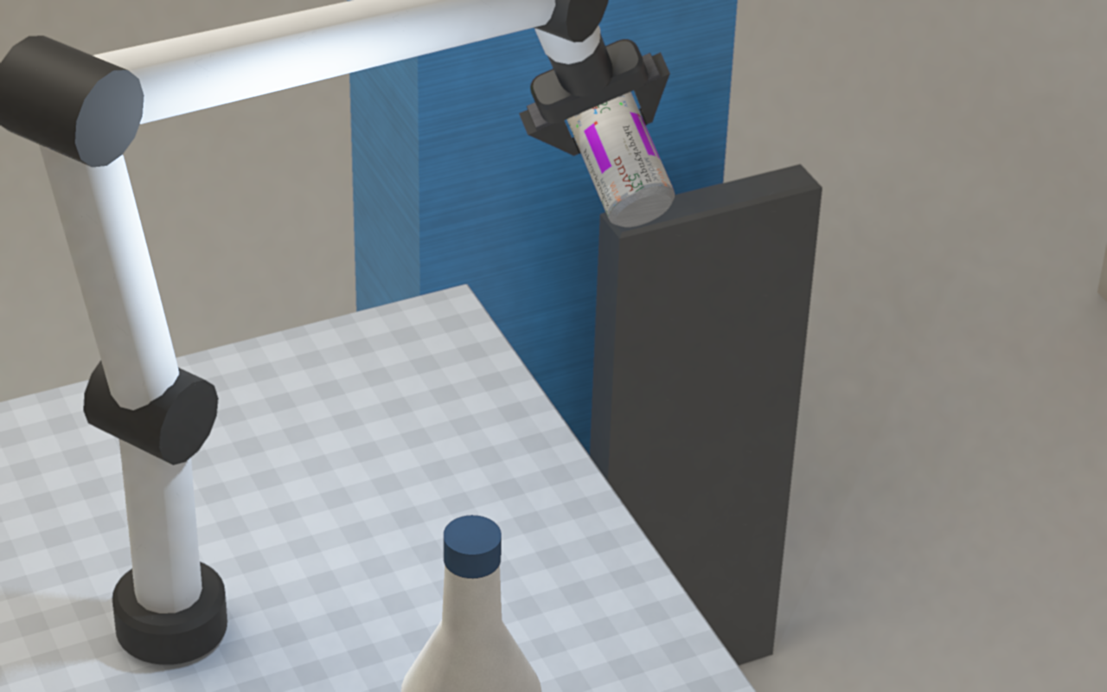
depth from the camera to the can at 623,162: 1.95 m
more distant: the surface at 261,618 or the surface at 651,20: the surface at 651,20
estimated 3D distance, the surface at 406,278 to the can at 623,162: 0.74 m
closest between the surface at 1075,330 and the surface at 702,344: the surface at 702,344
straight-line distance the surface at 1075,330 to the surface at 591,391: 0.97 m
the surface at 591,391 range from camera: 2.82 m
